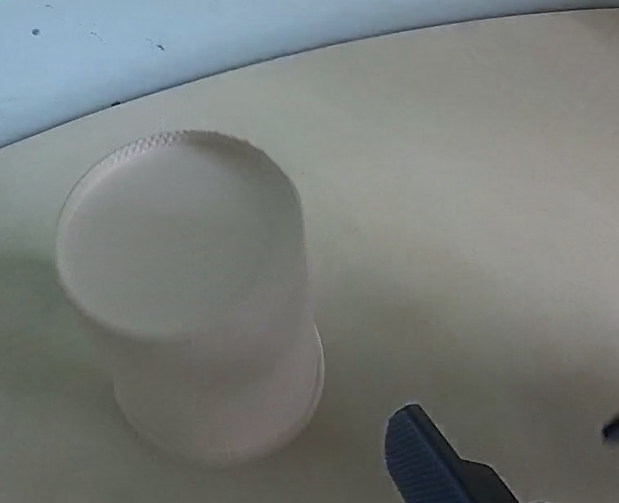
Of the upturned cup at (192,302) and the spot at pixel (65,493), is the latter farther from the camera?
Yes.
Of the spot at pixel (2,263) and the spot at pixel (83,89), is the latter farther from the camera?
Yes.
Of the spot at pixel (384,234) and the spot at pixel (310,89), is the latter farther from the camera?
Yes.
